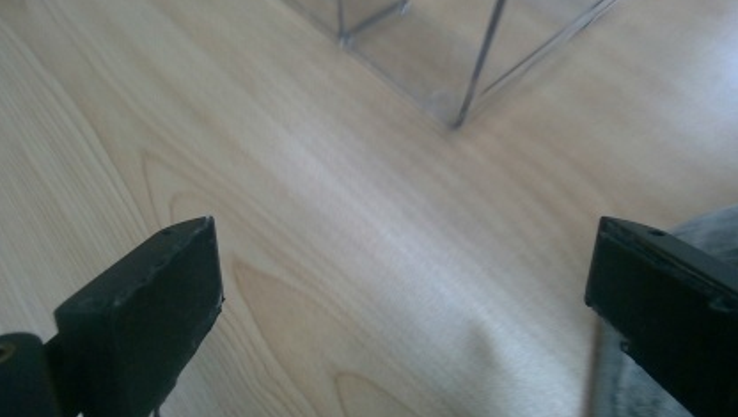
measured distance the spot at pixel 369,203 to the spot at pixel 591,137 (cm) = 10.7
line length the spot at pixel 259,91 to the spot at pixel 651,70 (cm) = 19.8
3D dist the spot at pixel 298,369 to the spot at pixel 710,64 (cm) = 24.5
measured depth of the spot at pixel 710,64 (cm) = 19.6
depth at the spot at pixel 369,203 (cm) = 16.0
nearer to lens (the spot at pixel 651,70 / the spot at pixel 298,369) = spot at pixel 298,369
